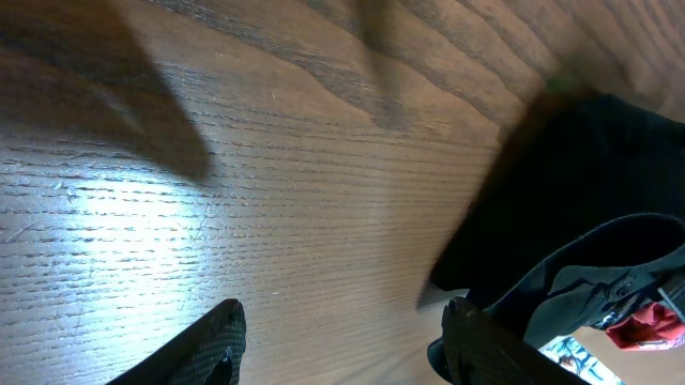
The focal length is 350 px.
[request] Say the depth of pixel (204, 366). Measure in cm.
[reply] About 7.2 centimeters
[request] What's the z-distance of pixel (305, 266) from the camera in cm?
[reply] About 15.4 centimeters
[request] Pixel (20, 363) and pixel (236, 167): distance in cm?
[reply] About 9.2 centimeters
[request] Please tell me the depth of pixel (132, 133) as seen from the camera. Measure in cm.
[reply] About 8.7 centimeters
[request] Pixel (427, 326) is further than pixel (236, 167) by how much in cm?
[reply] About 17.5 centimeters
[request] What is the depth value of pixel (305, 28) in cm?
[reply] About 9.4 centimeters
[request] depth from camera for pixel (20, 363)
Measure in cm.
[reply] About 10.9 centimeters
